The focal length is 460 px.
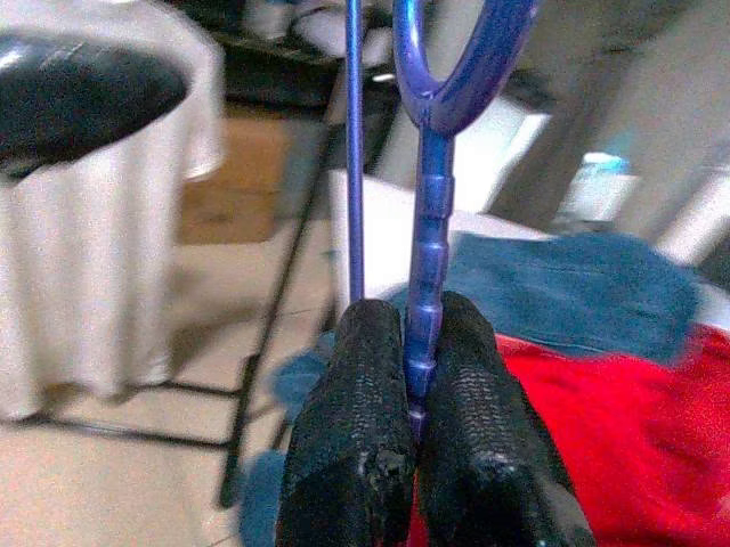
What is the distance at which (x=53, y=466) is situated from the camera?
0.873 meters

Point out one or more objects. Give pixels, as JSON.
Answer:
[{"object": "blue hanger", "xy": [426, 285]}]

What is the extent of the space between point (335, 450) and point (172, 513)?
3.259ft

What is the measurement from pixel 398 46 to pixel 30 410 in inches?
41.90

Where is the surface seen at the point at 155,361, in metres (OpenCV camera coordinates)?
(-0.459, 0.206, 1.001)

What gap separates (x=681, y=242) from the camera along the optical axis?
94.3 centimetres

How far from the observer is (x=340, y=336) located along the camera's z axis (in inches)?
3.16

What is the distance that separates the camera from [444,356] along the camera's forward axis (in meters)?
0.074

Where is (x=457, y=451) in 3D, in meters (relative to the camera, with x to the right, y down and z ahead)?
(0.012, 0.024, 0.060)

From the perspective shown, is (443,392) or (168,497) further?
(168,497)

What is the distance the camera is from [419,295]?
0.241 feet

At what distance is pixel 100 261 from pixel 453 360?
2.868 ft

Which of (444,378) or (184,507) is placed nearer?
(444,378)

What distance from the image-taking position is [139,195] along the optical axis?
79.0 centimetres

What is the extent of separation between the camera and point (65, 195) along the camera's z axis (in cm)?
71.9

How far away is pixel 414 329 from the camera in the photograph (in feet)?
0.244

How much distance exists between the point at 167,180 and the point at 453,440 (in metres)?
0.849

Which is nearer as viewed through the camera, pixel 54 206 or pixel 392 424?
pixel 392 424
